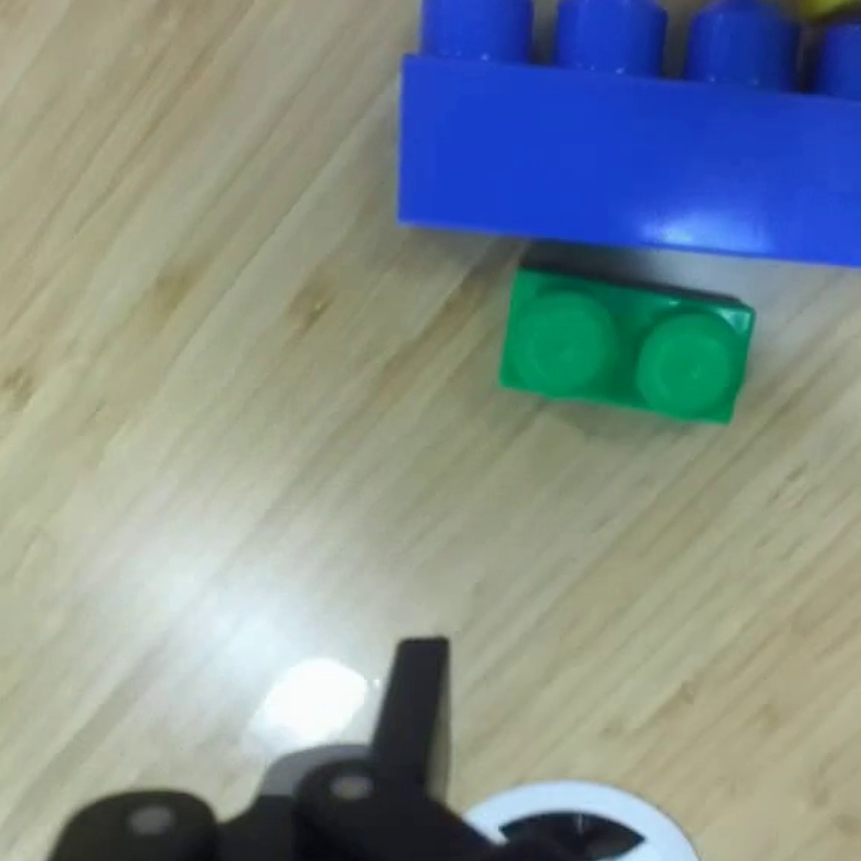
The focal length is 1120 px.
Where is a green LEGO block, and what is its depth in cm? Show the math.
Position in the image: (610, 345)
Endpoints: (508, 326), (744, 366)
Size in pixels = sqrt((744 - 508)^2 + (366 - 326)^2) = 239 px
True size ≈ 5.8 cm
Distance = focal length * true size / size in pixels = 1120 * 5.8 / 239 = 27.2 cm
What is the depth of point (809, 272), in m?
0.297
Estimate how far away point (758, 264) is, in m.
0.296
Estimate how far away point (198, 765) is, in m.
0.343
